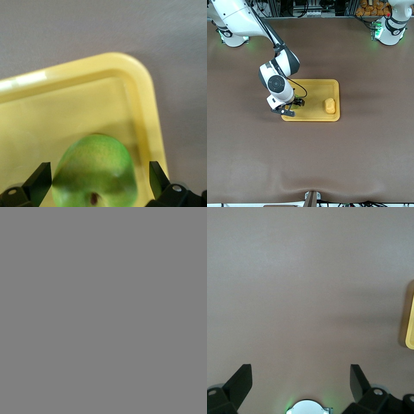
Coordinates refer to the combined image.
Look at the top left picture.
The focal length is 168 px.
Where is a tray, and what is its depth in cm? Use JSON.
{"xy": [145, 86], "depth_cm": 14.7}
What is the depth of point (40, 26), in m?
0.164
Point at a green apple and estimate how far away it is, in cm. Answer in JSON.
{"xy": [95, 172], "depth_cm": 13.0}
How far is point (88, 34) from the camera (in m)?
0.166
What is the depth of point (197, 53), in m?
0.168
